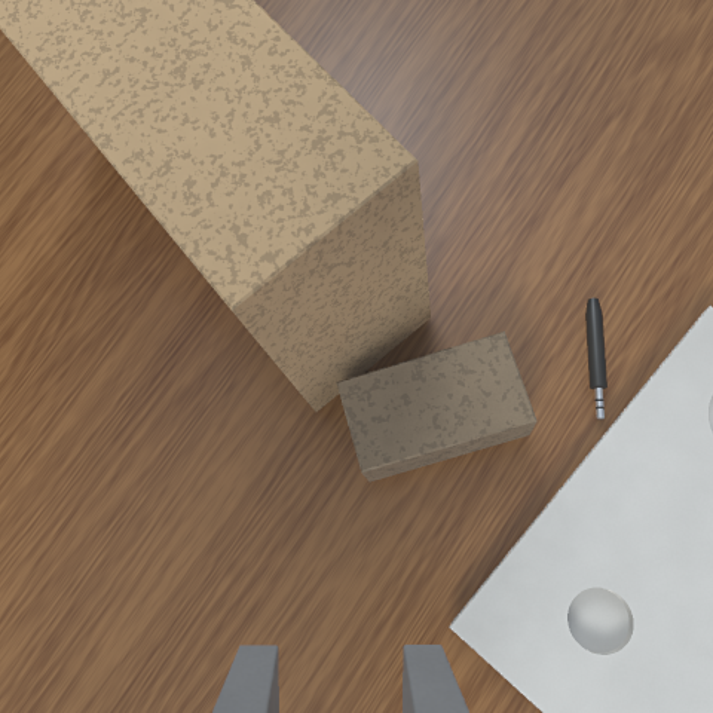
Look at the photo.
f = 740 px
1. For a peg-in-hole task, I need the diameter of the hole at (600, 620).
25 millimetres
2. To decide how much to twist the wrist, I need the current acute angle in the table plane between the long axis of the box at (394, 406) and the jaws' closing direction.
15 degrees
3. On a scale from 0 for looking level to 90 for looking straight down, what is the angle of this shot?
72 degrees
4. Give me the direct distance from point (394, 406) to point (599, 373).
94 millimetres
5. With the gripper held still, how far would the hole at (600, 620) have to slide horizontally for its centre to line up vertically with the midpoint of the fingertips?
77 millimetres
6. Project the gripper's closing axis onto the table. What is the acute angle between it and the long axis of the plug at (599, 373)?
88 degrees
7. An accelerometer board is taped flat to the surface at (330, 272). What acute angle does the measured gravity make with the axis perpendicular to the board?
90 degrees
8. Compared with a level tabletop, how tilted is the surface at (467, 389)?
0 degrees
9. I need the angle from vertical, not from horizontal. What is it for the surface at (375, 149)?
90 degrees
